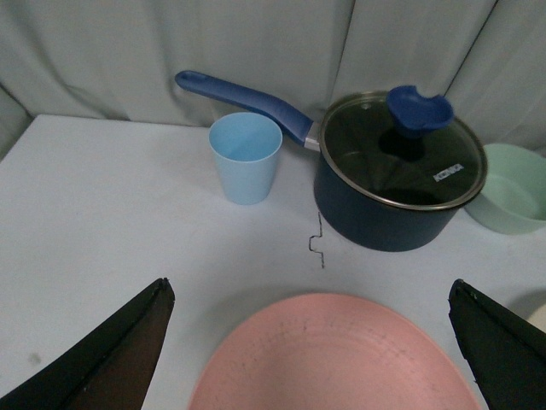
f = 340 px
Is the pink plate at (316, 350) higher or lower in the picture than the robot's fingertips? The pink plate at (316, 350) is lower in the picture.
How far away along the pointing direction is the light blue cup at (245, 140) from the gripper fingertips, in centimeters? About 30.4 centimeters, forward only.
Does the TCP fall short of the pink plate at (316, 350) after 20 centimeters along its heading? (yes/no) no
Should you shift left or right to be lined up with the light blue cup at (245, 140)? Left, that's it.
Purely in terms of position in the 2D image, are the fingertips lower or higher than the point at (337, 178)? The fingertips are lower in the 2D image.
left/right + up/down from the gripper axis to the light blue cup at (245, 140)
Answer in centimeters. You'd move 4.0 centimeters left and 5.8 centimeters down.
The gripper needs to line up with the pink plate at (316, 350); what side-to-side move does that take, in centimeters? 3.0 centimeters right or so.
